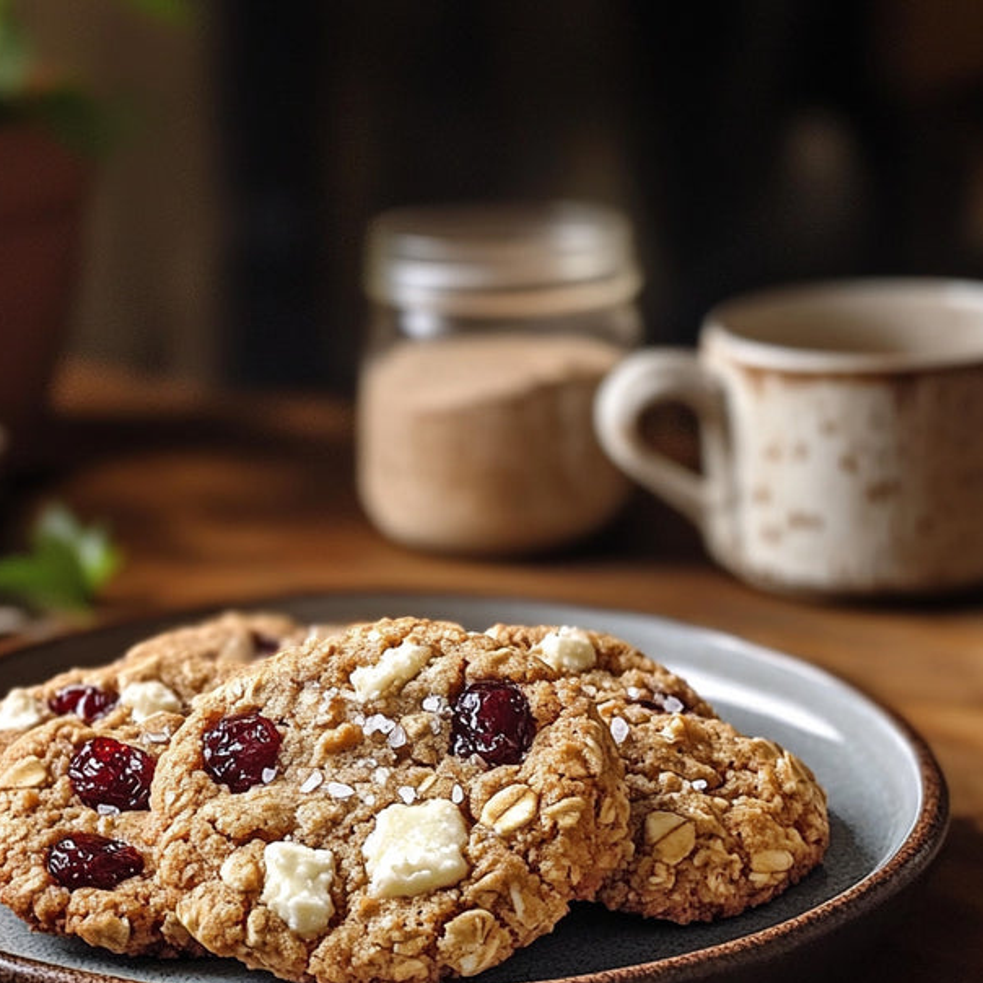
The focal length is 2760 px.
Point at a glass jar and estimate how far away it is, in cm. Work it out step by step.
Position in the image: (493, 373)
Endpoints: (464, 552), (516, 207)
Apparent span = √((516 − 464)² + (552 − 207)²) = 349 px
Physical span ≈ 9.6 cm
Depth = focal length × physical span / apparent span = 2760 × 9.6 / 349 = 75.9 cm
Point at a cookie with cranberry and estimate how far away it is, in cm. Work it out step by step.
Position in the image: (388, 808)
Endpoints: (160, 840), (619, 775)
Apparent span = √((619 − 160)² + (840 − 775)²) = 464 px
Physical span ≈ 8.4 cm
Depth = focal length × physical span / apparent span = 2760 × 8.4 / 464 = 50.0 cm
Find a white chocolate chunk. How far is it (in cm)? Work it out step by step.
Position in the image: (415, 848)
Endpoints: (370, 879), (463, 817)
Apparent span = √((463 − 370)² + (879 − 817)²) = 112 px
Physical span ≈ 2.0 cm
Depth = focal length × physical span / apparent span = 2760 × 2.0 / 112 = 49.3 cm
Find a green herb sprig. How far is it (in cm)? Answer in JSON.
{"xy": [54, 565], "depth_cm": 71.7}
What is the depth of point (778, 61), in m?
0.886
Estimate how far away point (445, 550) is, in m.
0.762
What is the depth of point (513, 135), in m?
0.962
